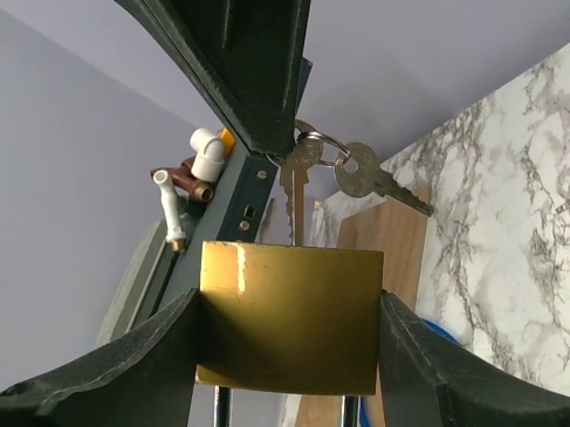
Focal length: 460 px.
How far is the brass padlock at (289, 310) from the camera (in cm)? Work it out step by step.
Actual span ~ 4.4 cm
Opposite edges: (284, 392), (293, 247)
Apparent span = sqrt((293 - 284)**2 + (392 - 247)**2) = 145 px
Distance from the camera = focal length * actual span / apparent span = 460 * 4.4 / 145 = 14.0 cm
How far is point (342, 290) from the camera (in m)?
0.14
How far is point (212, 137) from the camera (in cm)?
60.4
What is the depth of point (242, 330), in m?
0.14
